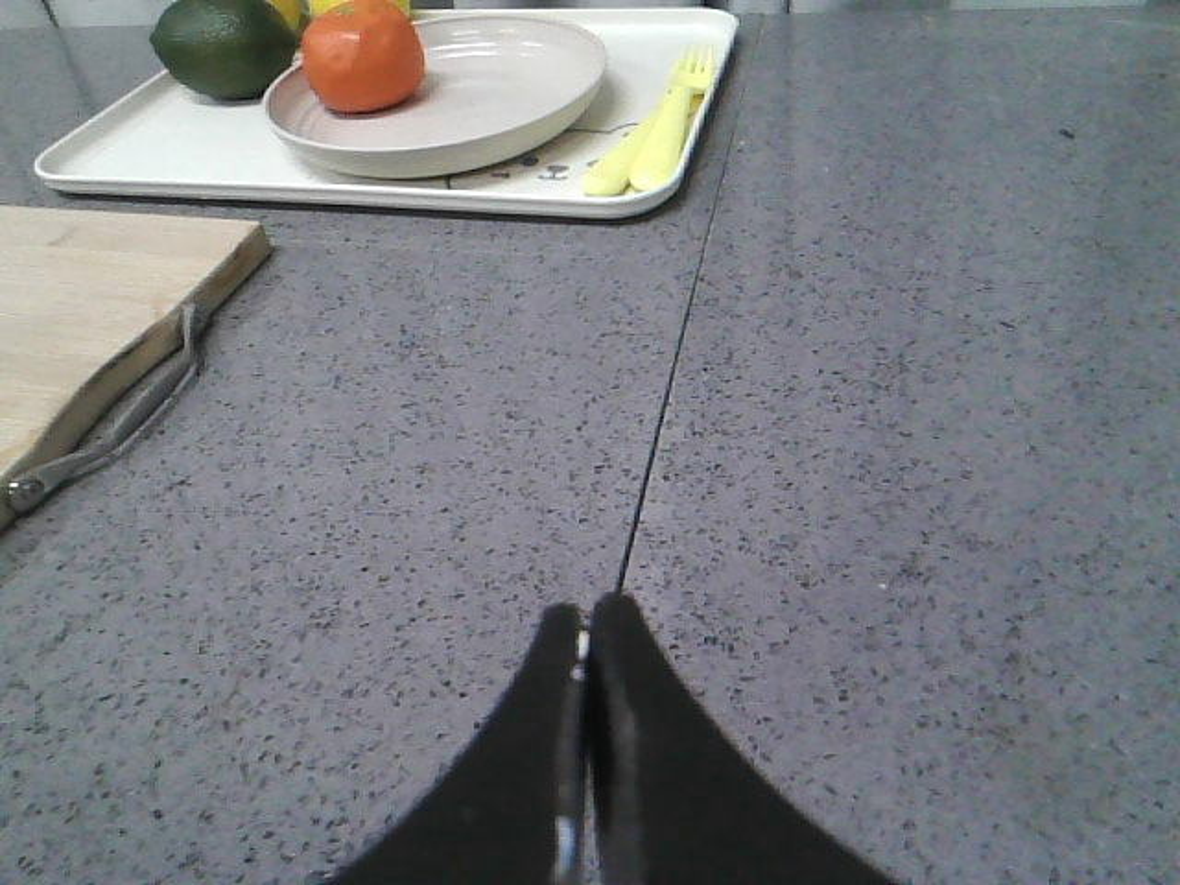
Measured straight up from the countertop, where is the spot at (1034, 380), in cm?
0.0 cm.
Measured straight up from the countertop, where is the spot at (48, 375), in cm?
1.7 cm.
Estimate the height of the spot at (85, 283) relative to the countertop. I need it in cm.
1.6 cm.
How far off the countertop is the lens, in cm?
22.3 cm.
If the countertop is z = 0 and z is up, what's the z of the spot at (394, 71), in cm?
3.2 cm.
